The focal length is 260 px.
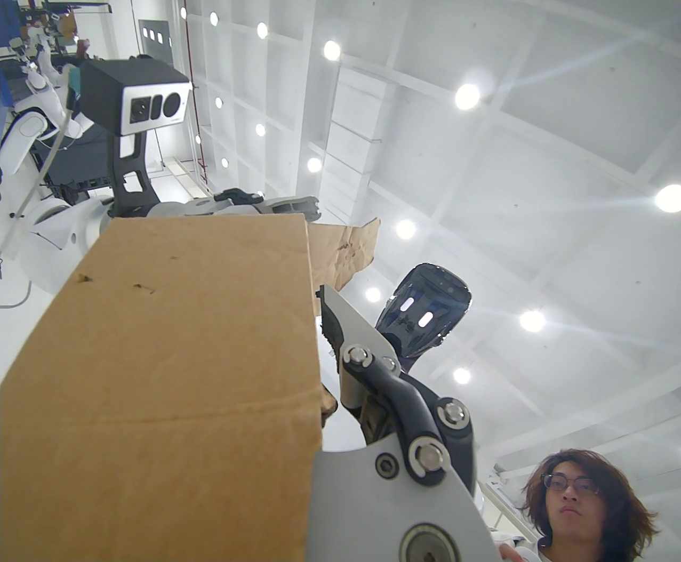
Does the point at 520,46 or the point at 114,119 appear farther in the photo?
the point at 520,46

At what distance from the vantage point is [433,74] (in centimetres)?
426.6

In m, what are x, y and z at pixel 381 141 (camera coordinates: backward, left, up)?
(-5.388, -0.850, 2.923)

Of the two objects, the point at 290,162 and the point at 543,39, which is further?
the point at 290,162

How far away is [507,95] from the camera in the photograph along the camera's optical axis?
387.0 centimetres

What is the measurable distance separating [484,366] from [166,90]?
6.876 metres

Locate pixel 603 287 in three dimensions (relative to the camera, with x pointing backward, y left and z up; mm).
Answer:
(-3876, -4140, -97)

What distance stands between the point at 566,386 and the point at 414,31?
7.028 meters

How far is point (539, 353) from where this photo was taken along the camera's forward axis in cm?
501.9

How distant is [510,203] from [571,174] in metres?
0.910

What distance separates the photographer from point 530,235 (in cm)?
441.0

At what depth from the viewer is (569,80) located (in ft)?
10.957

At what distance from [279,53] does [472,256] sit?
5.976 meters

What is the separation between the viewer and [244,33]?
17.662ft

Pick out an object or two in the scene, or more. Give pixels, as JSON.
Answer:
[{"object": "carton wall", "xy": [175, 346]}]

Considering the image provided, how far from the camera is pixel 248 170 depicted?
7440 mm

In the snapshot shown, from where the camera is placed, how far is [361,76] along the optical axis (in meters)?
4.767
